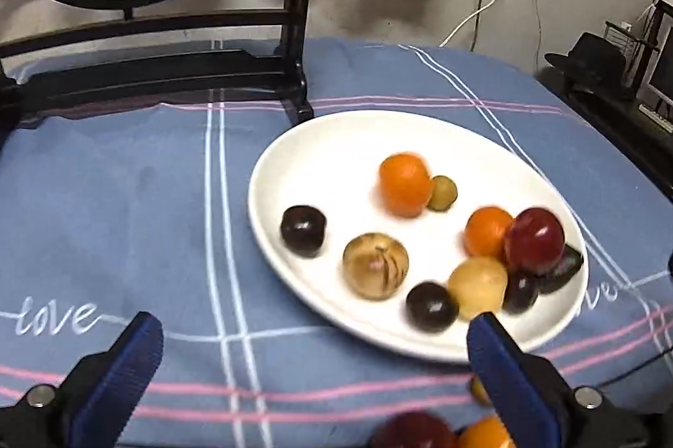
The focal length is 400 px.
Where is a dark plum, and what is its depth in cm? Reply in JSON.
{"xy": [302, 230], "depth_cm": 24.1}
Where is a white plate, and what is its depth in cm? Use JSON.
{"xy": [314, 142], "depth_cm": 32.8}
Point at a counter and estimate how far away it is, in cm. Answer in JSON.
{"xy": [57, 213], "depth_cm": 26.3}
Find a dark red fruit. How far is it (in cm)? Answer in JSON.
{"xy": [413, 445], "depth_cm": 14.2}
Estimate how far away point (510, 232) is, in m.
0.229
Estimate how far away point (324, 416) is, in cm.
17.8
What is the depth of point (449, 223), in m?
0.296
